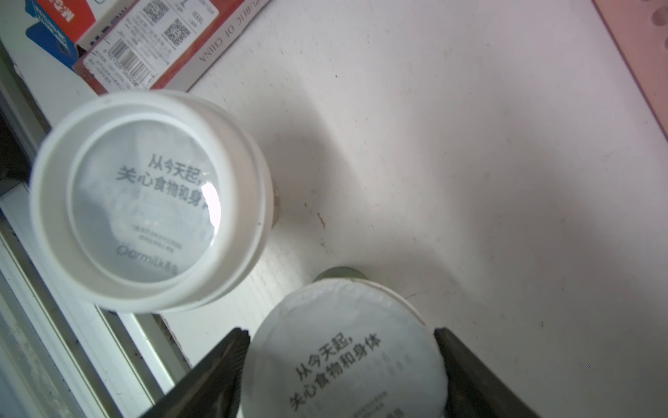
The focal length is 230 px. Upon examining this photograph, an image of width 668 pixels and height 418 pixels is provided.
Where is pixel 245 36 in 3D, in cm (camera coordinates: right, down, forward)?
(-5.7, -10.1, 14.7)

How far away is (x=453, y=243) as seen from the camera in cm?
14.8

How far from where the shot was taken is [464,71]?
0.15 m

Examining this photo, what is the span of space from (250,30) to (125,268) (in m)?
0.14

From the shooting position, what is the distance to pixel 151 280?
77 millimetres

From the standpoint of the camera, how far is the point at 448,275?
148 millimetres

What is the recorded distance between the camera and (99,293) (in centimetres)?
6.9

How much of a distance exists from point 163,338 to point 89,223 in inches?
4.28

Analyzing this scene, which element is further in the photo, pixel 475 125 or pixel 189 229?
pixel 475 125

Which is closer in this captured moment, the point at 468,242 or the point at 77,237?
the point at 77,237

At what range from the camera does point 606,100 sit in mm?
147

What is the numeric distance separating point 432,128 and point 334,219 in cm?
8.1

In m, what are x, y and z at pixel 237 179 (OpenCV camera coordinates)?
(-0.029, -0.008, 0.070)

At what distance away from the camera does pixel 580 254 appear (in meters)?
0.15

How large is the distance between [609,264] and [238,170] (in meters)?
0.22

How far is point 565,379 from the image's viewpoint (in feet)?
0.48
